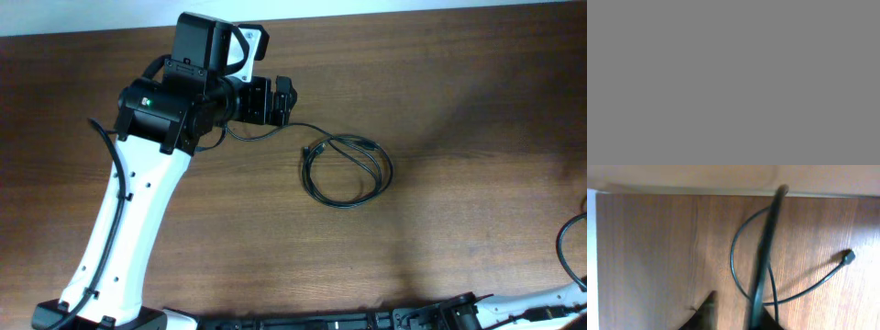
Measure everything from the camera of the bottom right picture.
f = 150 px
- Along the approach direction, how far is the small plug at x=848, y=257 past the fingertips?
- 13.5 centimetres
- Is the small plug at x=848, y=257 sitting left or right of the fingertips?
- right
